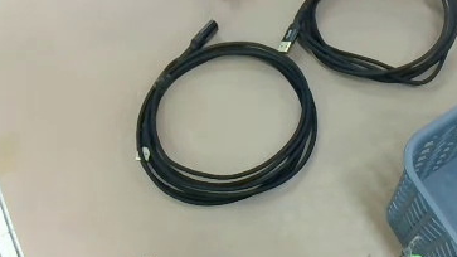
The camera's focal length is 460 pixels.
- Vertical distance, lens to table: 38.4 cm.
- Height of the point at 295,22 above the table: 1.7 cm.
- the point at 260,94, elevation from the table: 0.0 cm.
